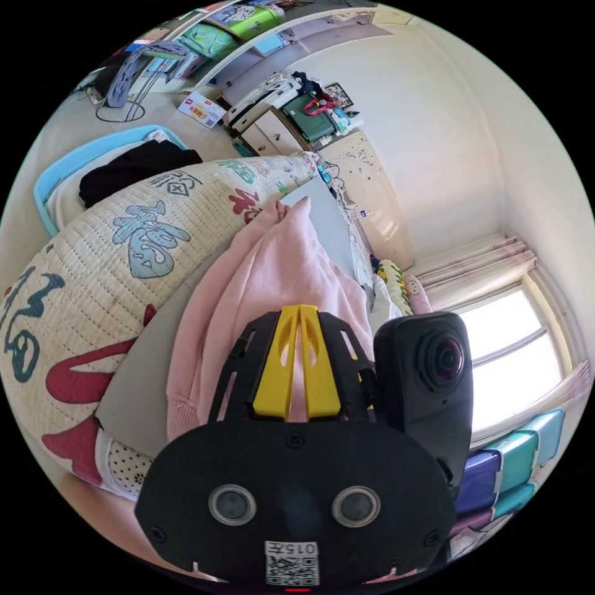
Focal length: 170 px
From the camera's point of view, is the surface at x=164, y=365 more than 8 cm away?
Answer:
yes
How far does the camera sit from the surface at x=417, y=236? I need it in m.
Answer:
2.091 m
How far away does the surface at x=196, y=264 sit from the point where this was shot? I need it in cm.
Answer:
17.3 cm
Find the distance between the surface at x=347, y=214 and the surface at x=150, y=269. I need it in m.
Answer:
1.930 m
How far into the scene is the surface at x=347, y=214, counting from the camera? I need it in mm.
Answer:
1696 mm
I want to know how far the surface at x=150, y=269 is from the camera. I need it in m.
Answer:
0.126 m
